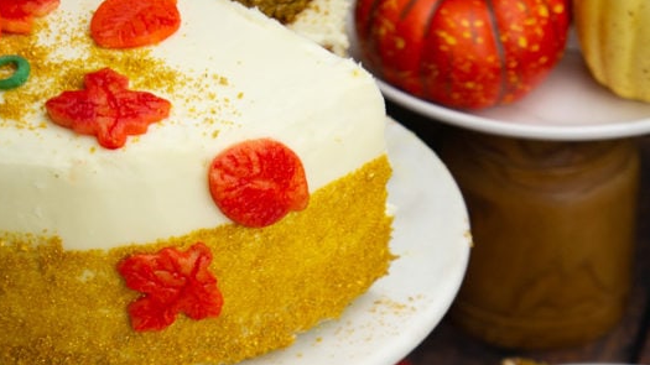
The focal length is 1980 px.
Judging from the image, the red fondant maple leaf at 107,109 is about 4 centimeters long.
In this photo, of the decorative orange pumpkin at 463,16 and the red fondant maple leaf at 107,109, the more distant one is the decorative orange pumpkin.
